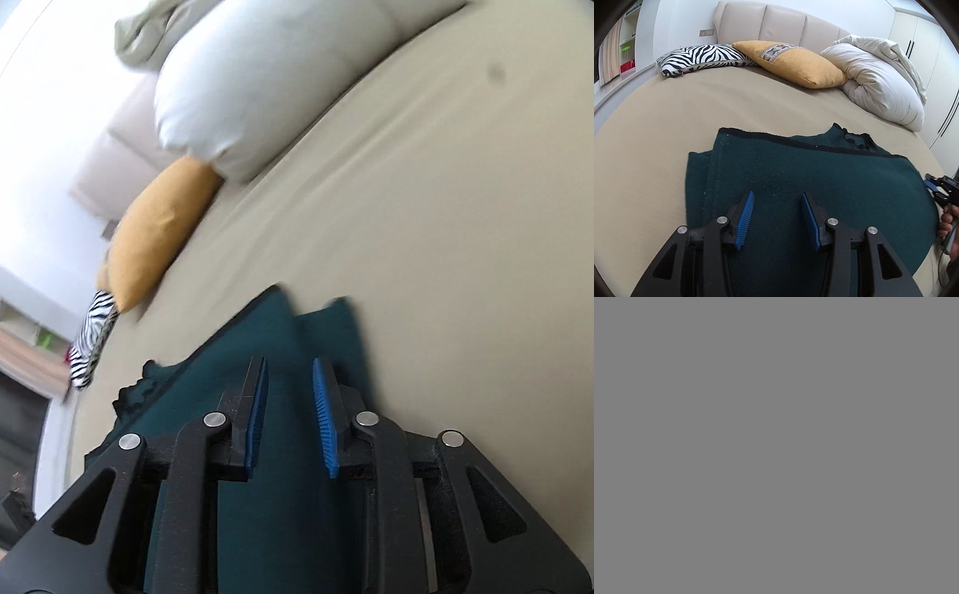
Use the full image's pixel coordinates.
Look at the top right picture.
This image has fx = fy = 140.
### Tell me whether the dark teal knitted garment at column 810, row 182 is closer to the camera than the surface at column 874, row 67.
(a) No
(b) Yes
b

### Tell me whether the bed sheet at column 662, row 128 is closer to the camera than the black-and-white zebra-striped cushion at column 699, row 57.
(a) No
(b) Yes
b

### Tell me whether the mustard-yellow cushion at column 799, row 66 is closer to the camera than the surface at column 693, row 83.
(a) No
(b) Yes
a

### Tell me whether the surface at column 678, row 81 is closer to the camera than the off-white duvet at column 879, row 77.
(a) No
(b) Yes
b

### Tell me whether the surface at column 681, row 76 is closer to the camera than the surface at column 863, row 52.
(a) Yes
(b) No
a

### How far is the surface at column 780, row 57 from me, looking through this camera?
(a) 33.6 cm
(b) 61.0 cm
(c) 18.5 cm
a

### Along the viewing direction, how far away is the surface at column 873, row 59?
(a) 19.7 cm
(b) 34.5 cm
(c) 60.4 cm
b

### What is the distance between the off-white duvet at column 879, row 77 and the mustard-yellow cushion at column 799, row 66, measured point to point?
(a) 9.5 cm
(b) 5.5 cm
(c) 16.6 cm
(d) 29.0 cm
d

